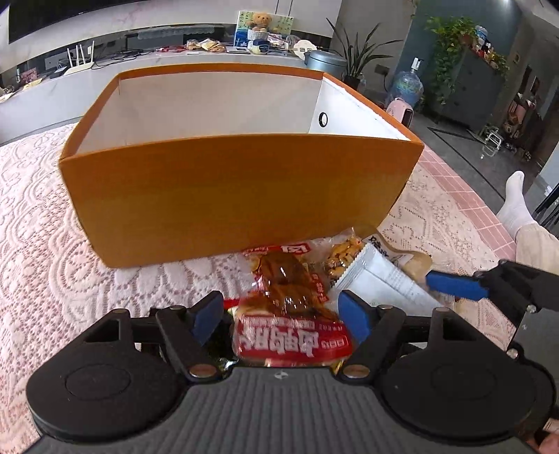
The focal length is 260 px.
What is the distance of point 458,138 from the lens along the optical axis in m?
2.157

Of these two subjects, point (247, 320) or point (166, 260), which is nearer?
point (247, 320)

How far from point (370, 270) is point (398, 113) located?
5.821 ft

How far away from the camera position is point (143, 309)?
0.598 feet

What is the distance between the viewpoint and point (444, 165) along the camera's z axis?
0.493 meters

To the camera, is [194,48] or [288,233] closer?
[288,233]

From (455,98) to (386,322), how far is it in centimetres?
301.1

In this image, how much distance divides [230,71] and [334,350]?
1.093 feet

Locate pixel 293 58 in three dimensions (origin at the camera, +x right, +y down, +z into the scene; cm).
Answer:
(7.6, -114.5, 142.1)

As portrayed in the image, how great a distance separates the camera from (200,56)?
122.4cm

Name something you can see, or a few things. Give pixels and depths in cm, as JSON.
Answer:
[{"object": "brown-filled packet", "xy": [283, 272], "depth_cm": 18.9}, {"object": "empty orange box", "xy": [238, 196], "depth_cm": 18.4}, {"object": "red packet", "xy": [292, 341], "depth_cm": 13.5}]

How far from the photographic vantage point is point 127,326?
0.073 meters

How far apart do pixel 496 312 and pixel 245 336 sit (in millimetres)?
325

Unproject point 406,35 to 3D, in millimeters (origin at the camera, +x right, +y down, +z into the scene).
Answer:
(1144, -1822, 1658)

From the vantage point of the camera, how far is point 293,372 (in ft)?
0.200

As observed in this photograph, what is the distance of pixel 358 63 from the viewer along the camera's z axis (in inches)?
63.39

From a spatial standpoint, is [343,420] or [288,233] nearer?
[343,420]

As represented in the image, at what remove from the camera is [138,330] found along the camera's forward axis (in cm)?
8.0
